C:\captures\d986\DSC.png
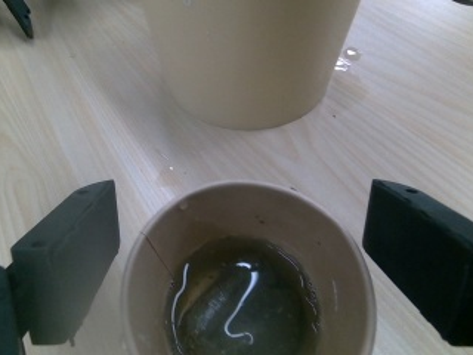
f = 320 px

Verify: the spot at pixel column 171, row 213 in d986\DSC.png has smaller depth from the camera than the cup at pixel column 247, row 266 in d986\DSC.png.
Yes.

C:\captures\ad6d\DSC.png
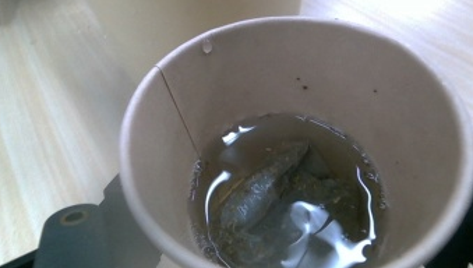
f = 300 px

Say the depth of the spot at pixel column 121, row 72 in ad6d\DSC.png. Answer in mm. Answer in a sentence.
From the look of it, the spot at pixel column 121, row 72 in ad6d\DSC.png is 244 millimetres from the camera.

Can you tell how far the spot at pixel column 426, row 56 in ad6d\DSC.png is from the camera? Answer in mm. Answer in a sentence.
Along the camera's viewing axis, the spot at pixel column 426, row 56 in ad6d\DSC.png is 233 millimetres out.

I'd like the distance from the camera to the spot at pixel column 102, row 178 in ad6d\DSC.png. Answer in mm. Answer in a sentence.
The camera is separated from the spot at pixel column 102, row 178 in ad6d\DSC.png by 186 millimetres.

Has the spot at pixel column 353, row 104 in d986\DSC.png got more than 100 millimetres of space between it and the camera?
Yes.

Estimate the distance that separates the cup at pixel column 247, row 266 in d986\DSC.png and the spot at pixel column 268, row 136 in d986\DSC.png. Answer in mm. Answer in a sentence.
The cup at pixel column 247, row 266 in d986\DSC.png and the spot at pixel column 268, row 136 in d986\DSC.png are 117 millimetres apart.

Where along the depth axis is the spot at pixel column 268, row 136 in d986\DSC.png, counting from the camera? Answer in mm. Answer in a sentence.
From the lens, the spot at pixel column 268, row 136 in d986\DSC.png is about 233 millimetres away.

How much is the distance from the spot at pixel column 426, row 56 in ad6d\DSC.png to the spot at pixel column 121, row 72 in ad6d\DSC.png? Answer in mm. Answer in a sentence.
As the crow flies, the spot at pixel column 426, row 56 in ad6d\DSC.png to the spot at pixel column 121, row 72 in ad6d\DSC.png is 242 millimetres.

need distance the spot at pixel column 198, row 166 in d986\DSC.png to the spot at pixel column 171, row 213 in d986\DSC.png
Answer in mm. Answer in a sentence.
A straight line from the spot at pixel column 198, row 166 in d986\DSC.png to the spot at pixel column 171, row 213 in d986\DSC.png would be 108 millimetres long.

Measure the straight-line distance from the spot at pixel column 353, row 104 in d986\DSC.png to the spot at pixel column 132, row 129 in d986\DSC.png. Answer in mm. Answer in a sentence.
The direct distance between the spot at pixel column 353, row 104 in d986\DSC.png and the spot at pixel column 132, row 129 in d986\DSC.png works out to 169 millimetres.

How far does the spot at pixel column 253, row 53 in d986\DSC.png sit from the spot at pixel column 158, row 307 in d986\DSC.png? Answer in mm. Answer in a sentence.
A straight line from the spot at pixel column 158, row 307 in d986\DSC.png to the spot at pixel column 253, row 53 in d986\DSC.png would be 138 millimetres long.

